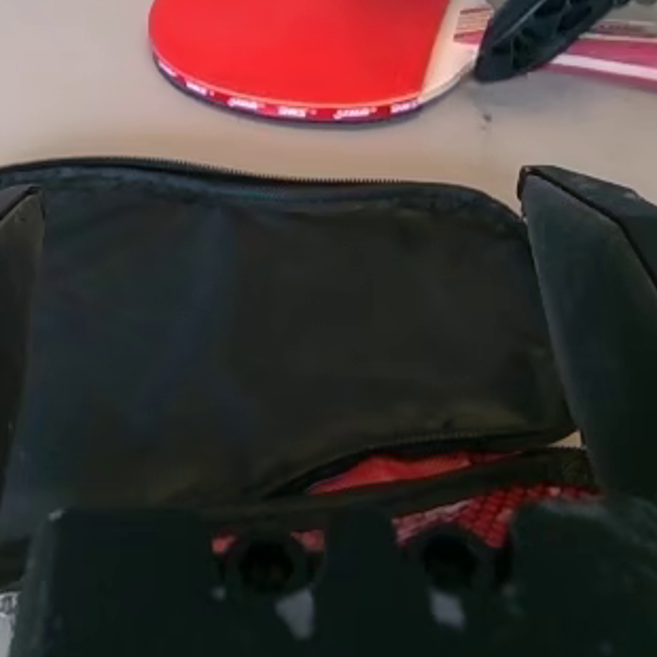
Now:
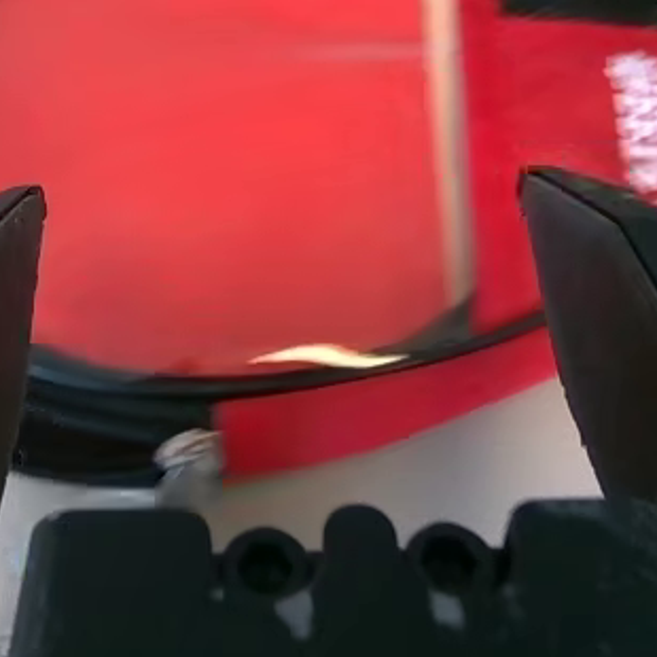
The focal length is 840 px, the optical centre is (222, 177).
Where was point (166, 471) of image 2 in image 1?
hidden
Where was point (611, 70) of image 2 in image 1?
hidden
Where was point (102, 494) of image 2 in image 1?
hidden
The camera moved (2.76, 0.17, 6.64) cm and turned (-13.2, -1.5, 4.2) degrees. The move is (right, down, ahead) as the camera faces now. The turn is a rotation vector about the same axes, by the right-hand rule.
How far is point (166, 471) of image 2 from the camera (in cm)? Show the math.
Match in image 1: hidden, so can't triangulate
Estimated depth ≈ 17.7 cm
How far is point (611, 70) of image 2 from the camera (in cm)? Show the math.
Match in image 1: hidden, so can't triangulate
Estimated depth ≈ 20.3 cm
